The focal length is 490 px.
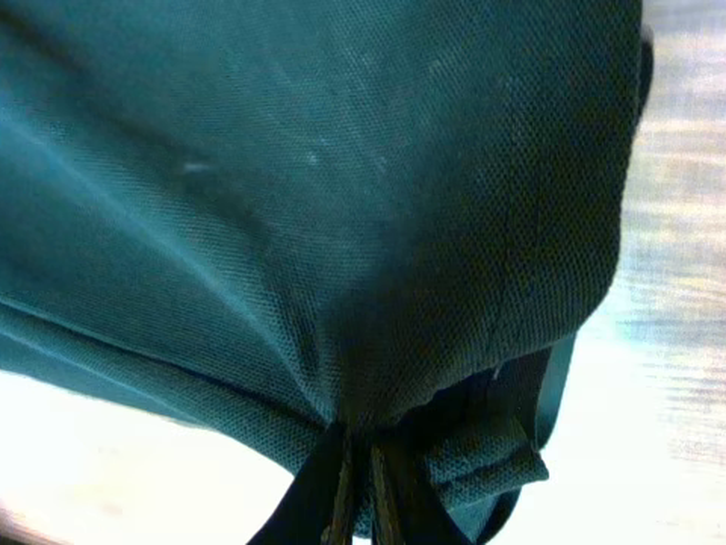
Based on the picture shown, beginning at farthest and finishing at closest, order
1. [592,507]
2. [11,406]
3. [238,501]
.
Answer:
1. [11,406]
2. [238,501]
3. [592,507]

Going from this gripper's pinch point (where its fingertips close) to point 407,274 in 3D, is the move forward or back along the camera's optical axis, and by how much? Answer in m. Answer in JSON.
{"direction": "forward", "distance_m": 0.048}

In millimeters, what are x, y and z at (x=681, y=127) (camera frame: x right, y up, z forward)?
(76, 35, 117)

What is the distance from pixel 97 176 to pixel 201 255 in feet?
0.162

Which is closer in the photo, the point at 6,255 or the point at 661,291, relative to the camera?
the point at 661,291

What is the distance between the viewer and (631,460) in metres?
0.171

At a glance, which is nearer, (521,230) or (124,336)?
(521,230)

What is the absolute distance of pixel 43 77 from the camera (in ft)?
0.551

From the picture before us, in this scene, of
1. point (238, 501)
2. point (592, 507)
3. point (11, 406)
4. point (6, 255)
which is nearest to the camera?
point (592, 507)

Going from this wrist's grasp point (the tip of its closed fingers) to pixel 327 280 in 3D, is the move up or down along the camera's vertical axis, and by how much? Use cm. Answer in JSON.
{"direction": "up", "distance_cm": 3.2}

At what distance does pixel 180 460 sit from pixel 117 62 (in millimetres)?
207

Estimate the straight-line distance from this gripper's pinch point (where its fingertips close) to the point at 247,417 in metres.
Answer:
0.094

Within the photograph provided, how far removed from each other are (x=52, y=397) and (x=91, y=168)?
0.580 ft

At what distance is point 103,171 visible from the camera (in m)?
0.173

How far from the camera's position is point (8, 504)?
1.295 feet

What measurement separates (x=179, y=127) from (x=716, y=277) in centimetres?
16.7

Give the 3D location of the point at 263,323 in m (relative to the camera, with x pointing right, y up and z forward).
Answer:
(-0.033, -0.017, 0.162)

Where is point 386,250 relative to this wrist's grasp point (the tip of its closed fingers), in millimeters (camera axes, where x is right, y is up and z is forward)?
(8, 41, 53)

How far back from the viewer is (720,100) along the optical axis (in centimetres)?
11.2

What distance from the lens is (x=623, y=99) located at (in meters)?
0.114

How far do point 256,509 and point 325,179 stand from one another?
20.4 cm

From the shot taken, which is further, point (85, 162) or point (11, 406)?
point (11, 406)

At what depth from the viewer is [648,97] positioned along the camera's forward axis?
0.381 feet

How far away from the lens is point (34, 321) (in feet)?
0.717

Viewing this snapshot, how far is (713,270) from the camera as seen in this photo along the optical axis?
0.131 m

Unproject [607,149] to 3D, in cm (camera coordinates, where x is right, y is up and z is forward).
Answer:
(5.9, 3.0, 11.9)

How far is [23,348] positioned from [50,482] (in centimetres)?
16.1
